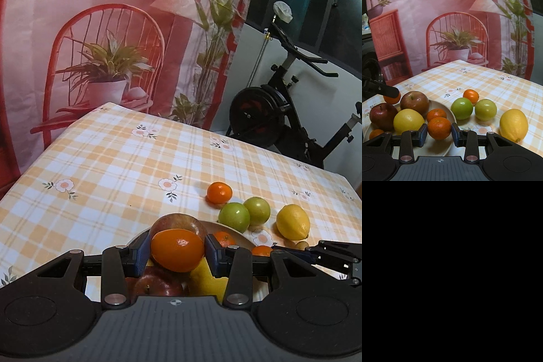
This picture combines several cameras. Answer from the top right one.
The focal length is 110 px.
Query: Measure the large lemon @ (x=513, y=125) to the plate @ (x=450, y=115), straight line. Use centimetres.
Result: 12.0 centimetres
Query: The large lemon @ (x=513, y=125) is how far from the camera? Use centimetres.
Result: 15.2 centimetres
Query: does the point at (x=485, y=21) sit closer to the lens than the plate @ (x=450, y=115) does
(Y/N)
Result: N
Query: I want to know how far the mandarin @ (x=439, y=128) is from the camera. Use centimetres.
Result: 13.2 centimetres
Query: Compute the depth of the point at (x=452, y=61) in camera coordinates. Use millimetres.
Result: 706 millimetres
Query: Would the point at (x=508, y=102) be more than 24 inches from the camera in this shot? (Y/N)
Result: N
